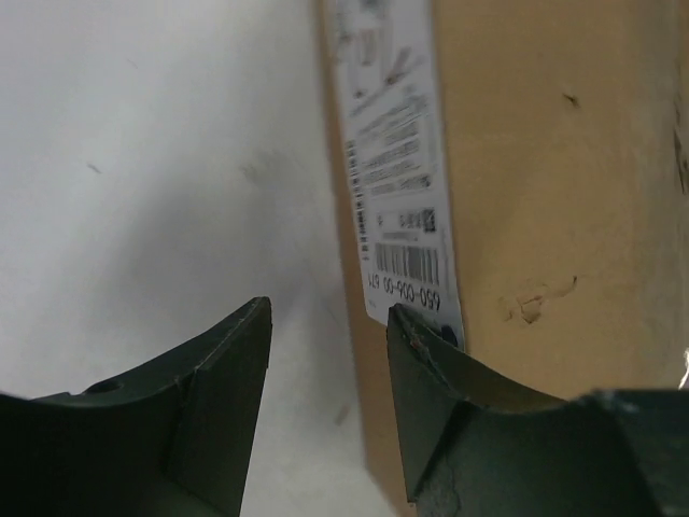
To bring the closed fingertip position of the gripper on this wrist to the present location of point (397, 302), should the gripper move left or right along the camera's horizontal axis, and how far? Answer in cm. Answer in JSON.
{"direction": "right", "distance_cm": 2.4}

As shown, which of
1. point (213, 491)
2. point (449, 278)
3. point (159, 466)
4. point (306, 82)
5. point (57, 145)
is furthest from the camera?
point (306, 82)

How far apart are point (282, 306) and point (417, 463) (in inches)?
4.74

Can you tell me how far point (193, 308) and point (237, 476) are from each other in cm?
9.6

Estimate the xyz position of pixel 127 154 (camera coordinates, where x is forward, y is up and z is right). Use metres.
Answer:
(0.174, 0.045, -0.089)

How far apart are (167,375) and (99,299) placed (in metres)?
0.117

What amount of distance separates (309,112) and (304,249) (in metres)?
0.063

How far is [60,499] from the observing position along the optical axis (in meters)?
0.047

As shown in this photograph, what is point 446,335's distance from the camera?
4.86 inches

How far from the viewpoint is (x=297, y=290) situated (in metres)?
0.202

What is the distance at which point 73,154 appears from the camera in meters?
0.168

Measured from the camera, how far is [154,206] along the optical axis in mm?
179

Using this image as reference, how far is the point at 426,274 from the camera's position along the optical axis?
0.125 meters

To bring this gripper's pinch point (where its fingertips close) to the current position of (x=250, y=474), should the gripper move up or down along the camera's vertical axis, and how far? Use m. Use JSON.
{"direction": "down", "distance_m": 0.085}

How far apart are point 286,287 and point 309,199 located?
42 mm

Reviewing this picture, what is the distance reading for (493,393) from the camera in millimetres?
72

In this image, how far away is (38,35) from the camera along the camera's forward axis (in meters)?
0.160

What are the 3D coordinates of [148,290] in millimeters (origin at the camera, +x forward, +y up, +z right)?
(182, -12, -84)

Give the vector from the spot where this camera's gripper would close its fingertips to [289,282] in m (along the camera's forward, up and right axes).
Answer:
(0.050, 0.008, -0.020)

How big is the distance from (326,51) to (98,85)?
0.318ft

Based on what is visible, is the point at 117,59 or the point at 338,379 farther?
the point at 338,379

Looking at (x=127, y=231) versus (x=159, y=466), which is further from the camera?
(x=127, y=231)

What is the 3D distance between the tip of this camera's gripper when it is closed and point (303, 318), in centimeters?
5.7

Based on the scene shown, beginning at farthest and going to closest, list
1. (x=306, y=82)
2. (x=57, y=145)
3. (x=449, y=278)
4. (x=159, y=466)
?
1. (x=306, y=82)
2. (x=57, y=145)
3. (x=449, y=278)
4. (x=159, y=466)

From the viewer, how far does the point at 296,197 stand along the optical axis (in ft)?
0.645

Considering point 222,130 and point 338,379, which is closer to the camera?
point 222,130

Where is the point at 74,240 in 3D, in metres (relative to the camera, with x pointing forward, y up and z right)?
(0.171, 0.009, -0.109)
